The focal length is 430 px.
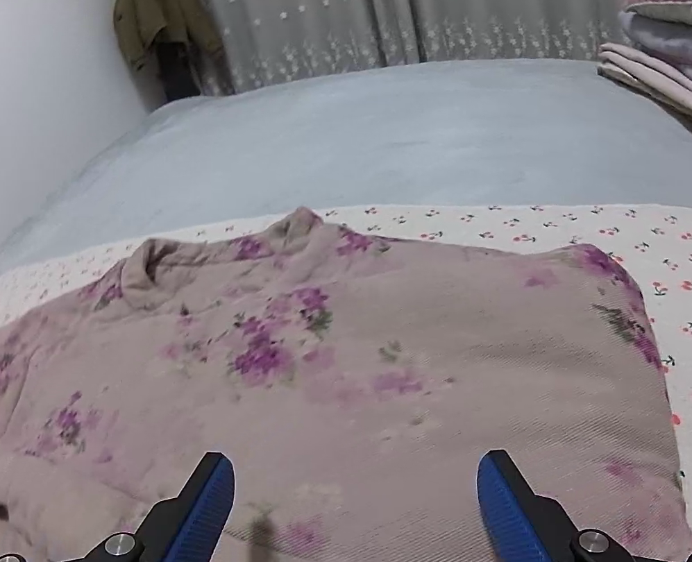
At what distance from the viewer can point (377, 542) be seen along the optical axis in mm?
108

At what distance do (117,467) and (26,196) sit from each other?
1725 mm

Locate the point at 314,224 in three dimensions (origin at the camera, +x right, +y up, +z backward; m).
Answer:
(-0.024, 0.043, -0.323)

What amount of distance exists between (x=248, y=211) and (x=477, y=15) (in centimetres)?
185.0

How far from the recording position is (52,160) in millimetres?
1445

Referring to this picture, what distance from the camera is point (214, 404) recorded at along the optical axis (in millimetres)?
183

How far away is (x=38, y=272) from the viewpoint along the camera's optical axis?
524mm

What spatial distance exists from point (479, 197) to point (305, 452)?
1.026ft

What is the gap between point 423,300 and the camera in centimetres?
19.2

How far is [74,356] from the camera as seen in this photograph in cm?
26.3

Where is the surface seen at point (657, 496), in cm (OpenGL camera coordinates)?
(9.7, -6.3, -9.2)

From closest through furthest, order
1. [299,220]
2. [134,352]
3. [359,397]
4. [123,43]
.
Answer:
[359,397] → [134,352] → [299,220] → [123,43]

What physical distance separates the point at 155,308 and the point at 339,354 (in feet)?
0.621

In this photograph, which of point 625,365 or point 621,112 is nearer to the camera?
point 625,365

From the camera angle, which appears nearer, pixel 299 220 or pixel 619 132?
pixel 299 220

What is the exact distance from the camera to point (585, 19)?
5.004 ft

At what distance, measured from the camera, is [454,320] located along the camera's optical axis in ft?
0.585

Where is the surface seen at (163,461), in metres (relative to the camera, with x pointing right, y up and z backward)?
(-0.080, -0.075, -0.159)

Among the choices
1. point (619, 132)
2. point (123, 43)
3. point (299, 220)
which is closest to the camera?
point (299, 220)

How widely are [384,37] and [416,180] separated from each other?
5.793 ft

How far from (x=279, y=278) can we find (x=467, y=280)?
0.138m

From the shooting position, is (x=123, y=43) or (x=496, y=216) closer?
(x=496, y=216)

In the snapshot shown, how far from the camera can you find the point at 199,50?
6.261ft
